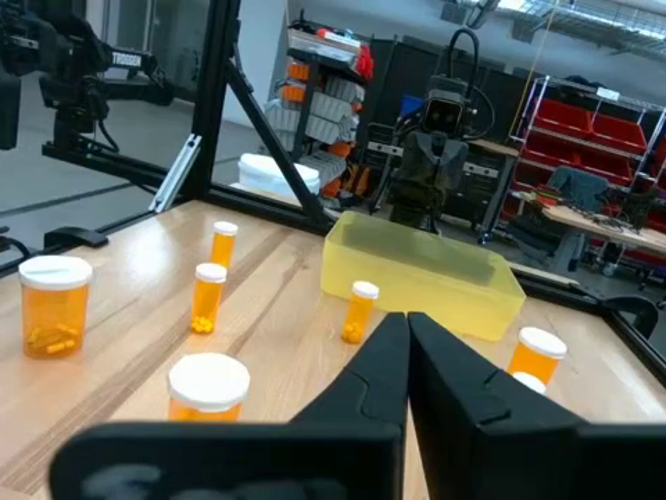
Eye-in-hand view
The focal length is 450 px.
Q: When the white cap @ (208, 379) is the comparison point, does the small amber medicine bottle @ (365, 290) sit farther from the camera or closer to it?
A. closer
B. farther
A: B. farther
Q: Could you check if the small amber medicine bottle is to the left or right of the white cap @ (208, 379) in this image?
A. right
B. left
A: A. right
Q: Tell me if the white cap @ (208, 379) is up or down from the small amber medicine bottle in this photo.
A. up
B. down
A: B. down
